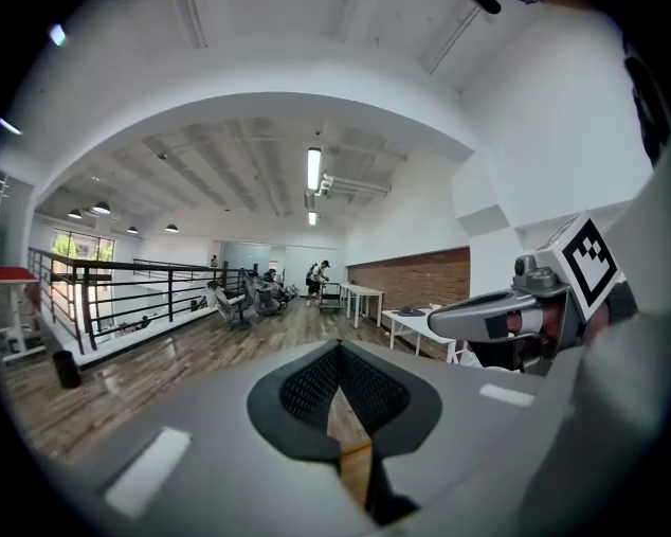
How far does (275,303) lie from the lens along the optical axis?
356.0 centimetres

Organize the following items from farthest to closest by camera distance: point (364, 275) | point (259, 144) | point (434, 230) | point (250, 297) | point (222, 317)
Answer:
point (364, 275) > point (250, 297) > point (222, 317) > point (259, 144) > point (434, 230)

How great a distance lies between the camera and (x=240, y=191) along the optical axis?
14.392 feet

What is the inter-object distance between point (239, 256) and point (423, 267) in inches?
227.08

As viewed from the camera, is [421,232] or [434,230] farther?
[421,232]

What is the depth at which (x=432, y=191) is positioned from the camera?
1.701 m

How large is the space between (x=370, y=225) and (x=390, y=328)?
2.390 m

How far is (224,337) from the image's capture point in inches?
81.38

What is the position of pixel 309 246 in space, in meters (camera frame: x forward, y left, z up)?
(5.713, 0.942, 0.807)

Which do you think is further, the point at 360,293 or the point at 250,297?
the point at 250,297

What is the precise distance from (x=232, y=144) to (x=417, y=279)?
425.0 centimetres

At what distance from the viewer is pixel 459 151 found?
90.6 cm

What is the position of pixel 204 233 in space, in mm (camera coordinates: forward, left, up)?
(4895, 4835, 1261)

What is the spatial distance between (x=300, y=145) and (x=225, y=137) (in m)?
1.452

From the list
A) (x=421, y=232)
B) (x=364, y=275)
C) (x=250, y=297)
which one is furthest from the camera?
(x=364, y=275)

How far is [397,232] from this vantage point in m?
2.548

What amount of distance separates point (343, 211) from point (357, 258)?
1.610m

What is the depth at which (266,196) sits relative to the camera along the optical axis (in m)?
4.359

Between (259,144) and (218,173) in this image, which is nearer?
(259,144)

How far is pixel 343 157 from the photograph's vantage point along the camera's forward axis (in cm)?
267.3

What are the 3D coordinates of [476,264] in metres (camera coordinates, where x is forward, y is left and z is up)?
(1.076, -1.182, 0.028)

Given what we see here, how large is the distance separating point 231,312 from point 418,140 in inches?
130.88

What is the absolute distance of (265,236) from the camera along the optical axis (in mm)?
5396
